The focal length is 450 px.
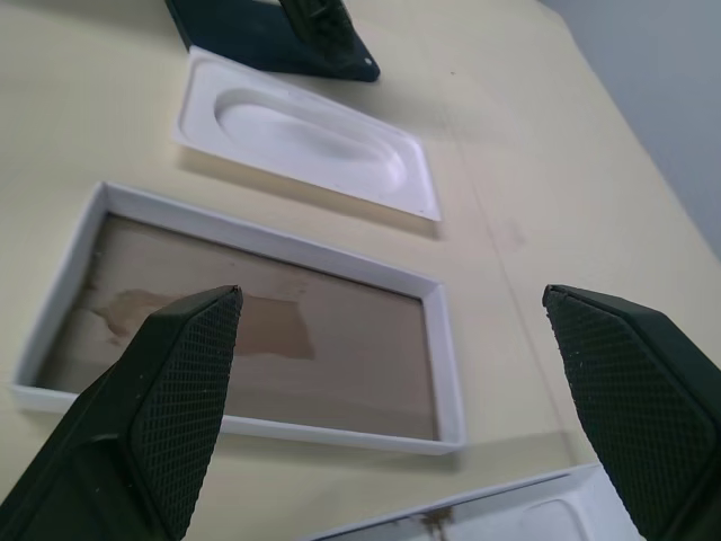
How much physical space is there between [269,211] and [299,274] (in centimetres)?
4.2

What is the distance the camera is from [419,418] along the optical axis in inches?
8.60

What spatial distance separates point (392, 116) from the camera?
363 mm

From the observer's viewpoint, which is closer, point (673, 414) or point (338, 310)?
point (673, 414)

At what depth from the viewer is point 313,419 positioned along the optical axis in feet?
0.632

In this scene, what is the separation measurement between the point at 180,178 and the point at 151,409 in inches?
7.66

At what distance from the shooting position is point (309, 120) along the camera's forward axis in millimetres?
308

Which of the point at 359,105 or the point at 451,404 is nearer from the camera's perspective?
the point at 451,404

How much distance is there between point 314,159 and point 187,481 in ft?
0.798

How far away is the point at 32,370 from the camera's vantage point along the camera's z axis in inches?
5.92

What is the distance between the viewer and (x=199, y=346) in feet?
0.254

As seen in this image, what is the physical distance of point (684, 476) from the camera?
6.1 centimetres

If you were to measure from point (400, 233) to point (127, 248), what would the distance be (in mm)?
160

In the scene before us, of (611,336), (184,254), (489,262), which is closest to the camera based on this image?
(611,336)

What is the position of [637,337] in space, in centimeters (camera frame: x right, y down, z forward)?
(4.6, 1.1, 7.1)

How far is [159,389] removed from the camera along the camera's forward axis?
63 millimetres

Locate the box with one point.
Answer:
(249,327)

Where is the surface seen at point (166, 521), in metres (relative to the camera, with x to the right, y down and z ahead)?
(-0.027, 0.036, 0.064)
